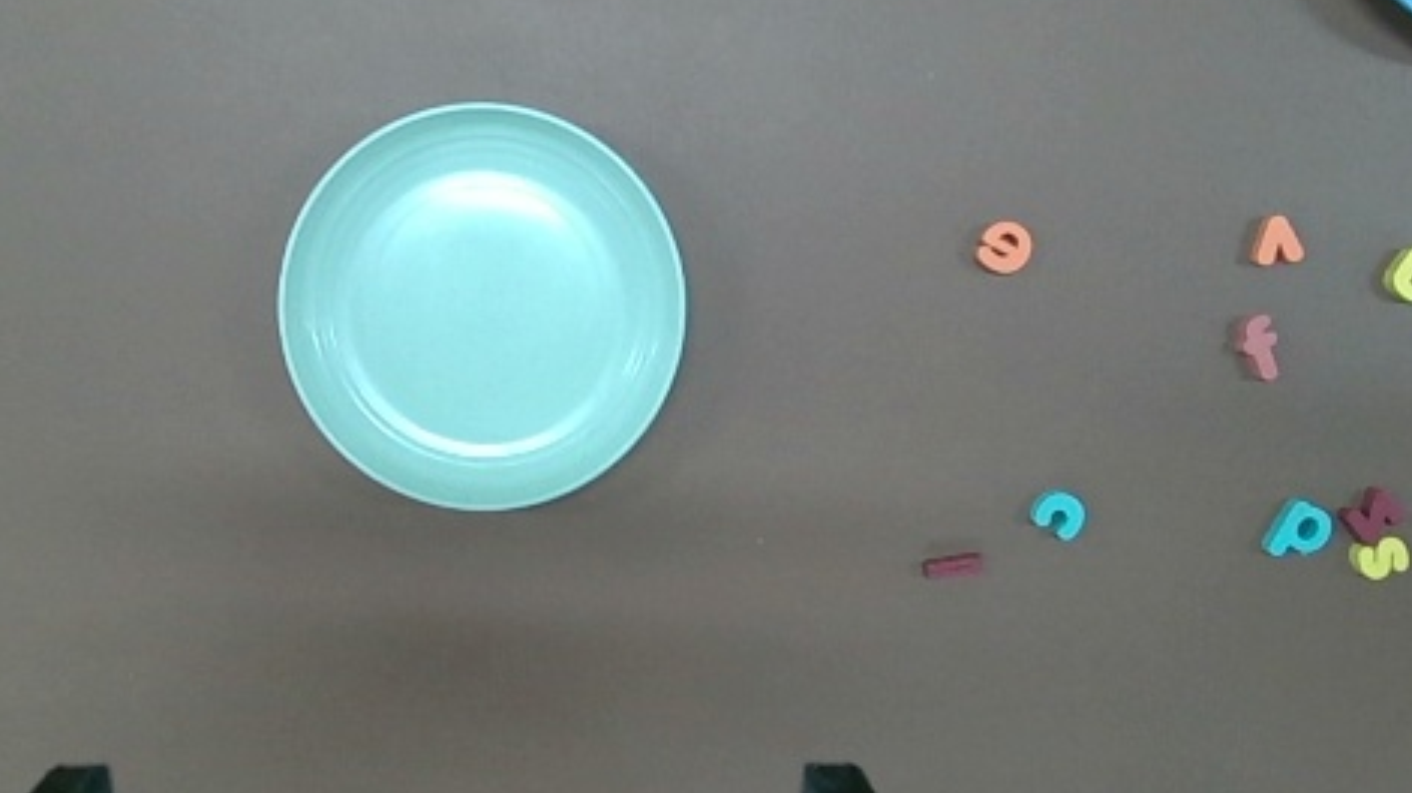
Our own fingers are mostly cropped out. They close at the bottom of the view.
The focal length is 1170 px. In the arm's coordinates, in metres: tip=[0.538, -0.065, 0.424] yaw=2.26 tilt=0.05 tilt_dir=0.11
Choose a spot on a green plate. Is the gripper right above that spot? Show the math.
Green plate: pixel (482, 283)
Spot straight below the gripper: (539, 363)
Gap right in the picture ≈ -0.028 m
Gap up in the picture ≈ 0.040 m
Picture right, in the arm's axes = (cos(yaw), sin(yaw)) = (cos(2.26), sin(2.26)) = (-0.636, 0.772)
Picture up, in the arm's axes = (-sin(yaw), cos(yaw)) = (-0.772, -0.636)
Move = gap right × picture right + gap up × picture up = -0.028 × (-0.636, 0.772) + 0.040 × (-0.772, -0.636) = (-0.013, -0.047) m
New position = tip + move = (0.538, -0.065) + (-0.013, -0.047) = (0.525, -0.112) m
Distance to move = √((-0.013)² + (-0.047)²) = 0.049 m
Lined up (within 0.02 m)? 0.049 ≥ 0.02, so no
